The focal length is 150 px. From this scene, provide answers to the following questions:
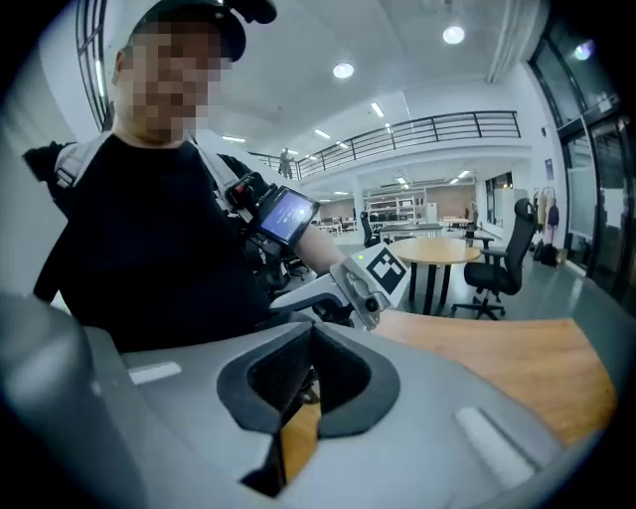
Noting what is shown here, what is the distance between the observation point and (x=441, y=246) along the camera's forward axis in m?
1.272

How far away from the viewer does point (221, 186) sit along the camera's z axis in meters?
0.226

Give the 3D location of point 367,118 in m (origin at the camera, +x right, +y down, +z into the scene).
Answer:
(1.505, -3.695, 3.333)

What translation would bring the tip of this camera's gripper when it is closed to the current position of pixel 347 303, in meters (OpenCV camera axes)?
(0.052, 0.019, 0.087)

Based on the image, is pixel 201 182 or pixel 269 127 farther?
pixel 269 127

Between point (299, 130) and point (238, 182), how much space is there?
5214 millimetres

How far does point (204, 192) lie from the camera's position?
0.623 feet

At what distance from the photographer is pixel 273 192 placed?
279mm

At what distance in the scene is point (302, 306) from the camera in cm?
16.5

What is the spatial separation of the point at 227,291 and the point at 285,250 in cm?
10.7

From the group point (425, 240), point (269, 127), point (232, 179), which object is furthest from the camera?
point (269, 127)

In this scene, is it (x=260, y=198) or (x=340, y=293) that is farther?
(x=260, y=198)

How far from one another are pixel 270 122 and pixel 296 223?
5106 millimetres

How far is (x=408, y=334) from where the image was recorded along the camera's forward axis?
42.8 cm

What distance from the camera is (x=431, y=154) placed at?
2.724 metres

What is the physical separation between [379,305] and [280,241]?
16.9 cm

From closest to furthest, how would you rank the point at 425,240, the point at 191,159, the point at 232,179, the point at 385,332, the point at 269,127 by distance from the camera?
the point at 191,159
the point at 232,179
the point at 385,332
the point at 425,240
the point at 269,127

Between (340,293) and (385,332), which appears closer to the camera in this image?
(340,293)

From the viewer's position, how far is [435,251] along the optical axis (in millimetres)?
1188

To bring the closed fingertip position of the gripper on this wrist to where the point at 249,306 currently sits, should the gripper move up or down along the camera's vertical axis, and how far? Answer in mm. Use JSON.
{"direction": "down", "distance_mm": 33}

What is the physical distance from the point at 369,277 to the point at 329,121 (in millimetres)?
5137

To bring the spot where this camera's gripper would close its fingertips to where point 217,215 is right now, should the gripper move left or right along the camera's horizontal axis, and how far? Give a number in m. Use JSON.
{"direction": "left", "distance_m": 0.134}

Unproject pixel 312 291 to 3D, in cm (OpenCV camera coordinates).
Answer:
(-0.1, 5.0, 17.8)

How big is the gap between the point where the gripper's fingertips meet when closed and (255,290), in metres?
0.160

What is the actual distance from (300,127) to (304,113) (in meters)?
0.526

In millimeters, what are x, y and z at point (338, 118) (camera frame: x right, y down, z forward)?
(706, -3752, 3496)

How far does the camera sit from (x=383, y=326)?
1.615ft
